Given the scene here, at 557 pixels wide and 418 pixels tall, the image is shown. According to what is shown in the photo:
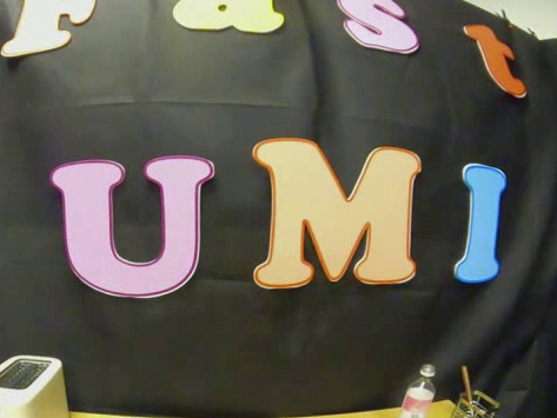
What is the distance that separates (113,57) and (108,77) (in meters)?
0.057

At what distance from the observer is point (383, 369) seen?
29.19 inches

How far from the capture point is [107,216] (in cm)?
64.8

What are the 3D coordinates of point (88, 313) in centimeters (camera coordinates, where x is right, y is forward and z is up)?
(-36.2, 62.9, -22.6)

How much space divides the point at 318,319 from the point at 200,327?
23.4cm

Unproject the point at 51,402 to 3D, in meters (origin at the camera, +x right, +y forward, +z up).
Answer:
(-0.396, 0.500, -0.394)

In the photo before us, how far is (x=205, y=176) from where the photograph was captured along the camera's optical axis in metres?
0.684

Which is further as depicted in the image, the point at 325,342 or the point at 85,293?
the point at 325,342

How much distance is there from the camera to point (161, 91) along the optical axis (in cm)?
68.7

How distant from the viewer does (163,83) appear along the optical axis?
689mm

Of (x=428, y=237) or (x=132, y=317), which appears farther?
(x=428, y=237)

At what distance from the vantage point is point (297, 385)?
70.5 centimetres

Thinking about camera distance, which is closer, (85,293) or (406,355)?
(85,293)

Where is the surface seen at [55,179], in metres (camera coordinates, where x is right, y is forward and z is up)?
(-0.416, 0.634, 0.083)

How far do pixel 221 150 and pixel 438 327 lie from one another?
0.623m

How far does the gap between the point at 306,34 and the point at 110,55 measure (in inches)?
16.34

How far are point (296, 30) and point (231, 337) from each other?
2.449 feet

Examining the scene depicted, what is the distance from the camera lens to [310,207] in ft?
2.332

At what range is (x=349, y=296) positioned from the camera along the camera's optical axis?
0.727 m

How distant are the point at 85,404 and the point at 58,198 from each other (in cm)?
50.6

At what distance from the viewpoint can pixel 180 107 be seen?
690 millimetres
